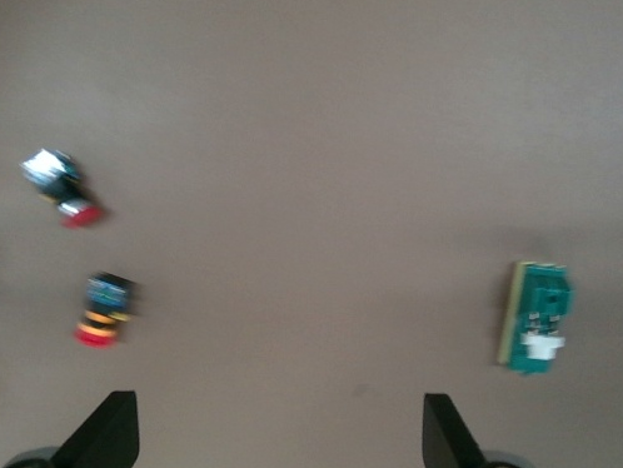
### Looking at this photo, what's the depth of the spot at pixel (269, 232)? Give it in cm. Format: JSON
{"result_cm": 53.4}

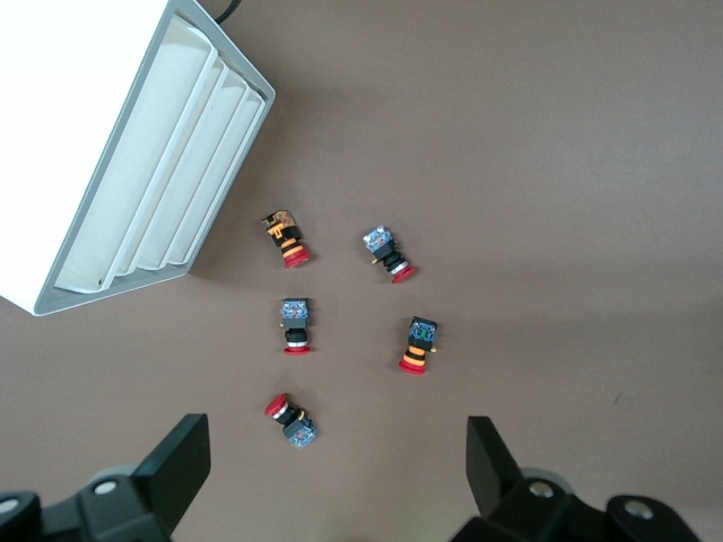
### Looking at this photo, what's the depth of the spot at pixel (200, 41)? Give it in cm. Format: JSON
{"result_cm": 38.4}

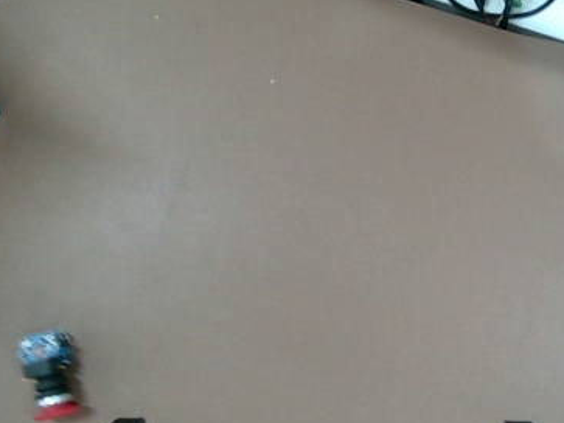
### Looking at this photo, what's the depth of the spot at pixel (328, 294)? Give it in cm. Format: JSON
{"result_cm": 58.2}

